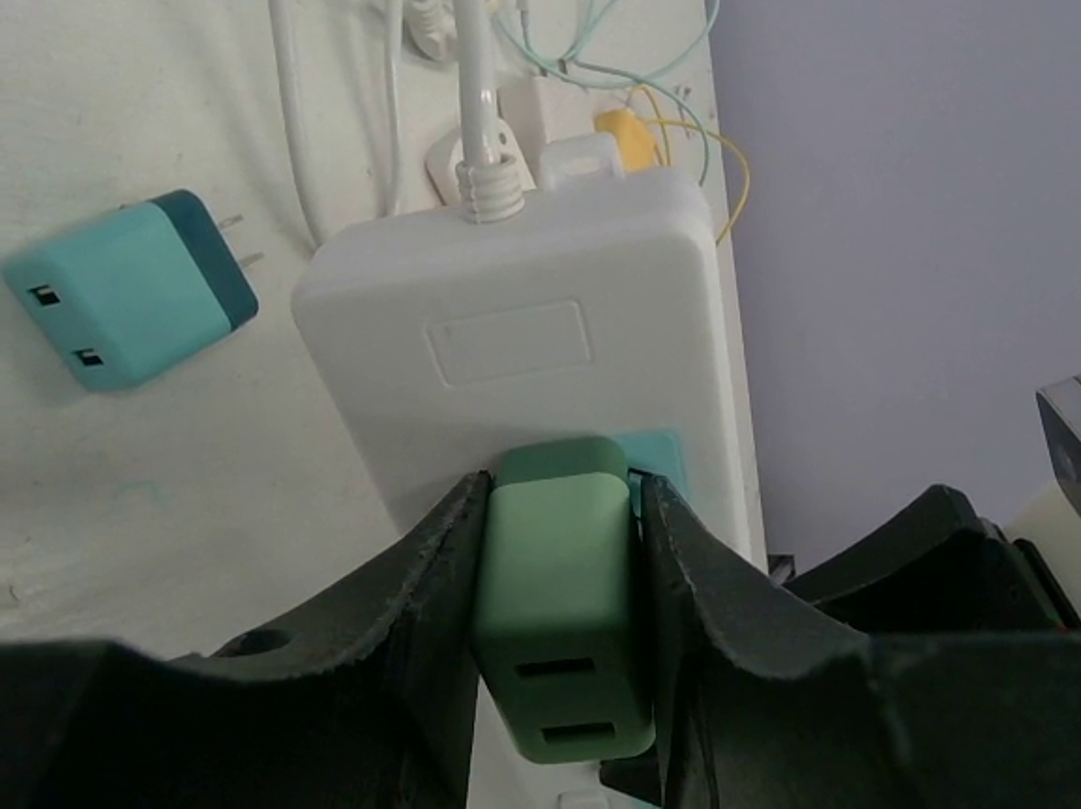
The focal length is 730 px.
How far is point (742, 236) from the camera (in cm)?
74.6
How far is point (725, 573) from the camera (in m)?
0.093
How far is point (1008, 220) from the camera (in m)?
0.639
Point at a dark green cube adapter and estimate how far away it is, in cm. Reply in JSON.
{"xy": [559, 641], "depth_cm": 11.1}
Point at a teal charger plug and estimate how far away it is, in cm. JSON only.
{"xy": [139, 285], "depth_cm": 18.7}
